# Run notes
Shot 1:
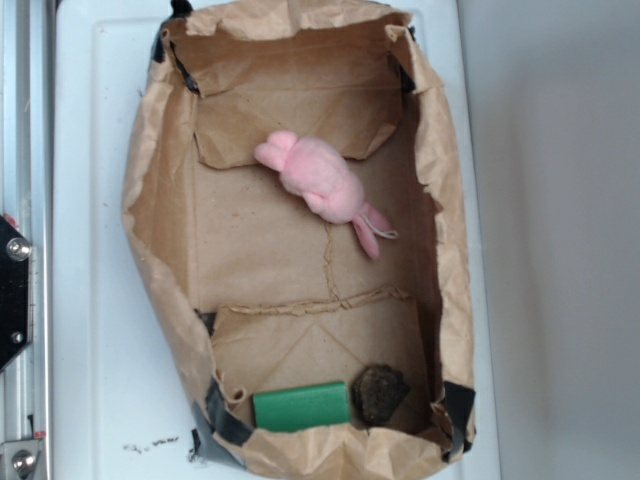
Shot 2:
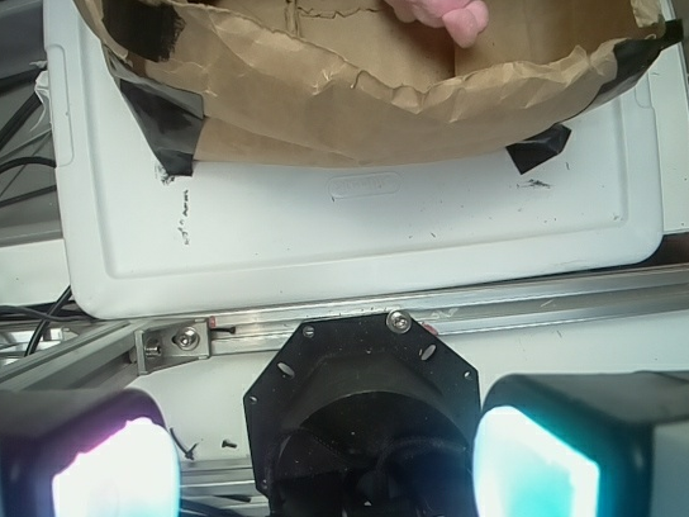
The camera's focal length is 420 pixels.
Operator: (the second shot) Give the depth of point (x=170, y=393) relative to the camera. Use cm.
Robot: Roughly 26.3 centimetres.
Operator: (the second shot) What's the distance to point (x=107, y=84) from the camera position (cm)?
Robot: Point (x=107, y=84) sits about 26.3 centimetres away.
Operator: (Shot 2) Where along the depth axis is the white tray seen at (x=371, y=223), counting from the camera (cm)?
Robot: It's about 27.6 centimetres away.
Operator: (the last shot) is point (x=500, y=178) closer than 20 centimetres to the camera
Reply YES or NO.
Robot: NO
